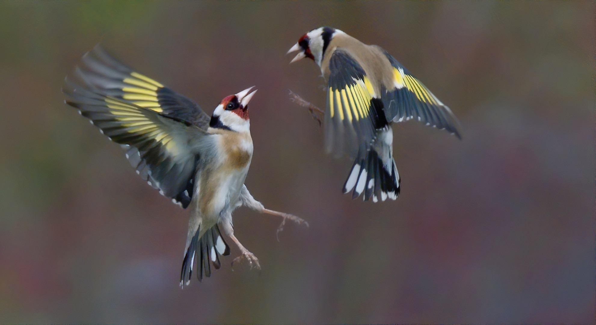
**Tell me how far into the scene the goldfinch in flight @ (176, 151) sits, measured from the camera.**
Roughly 471 mm from the viewpoint.

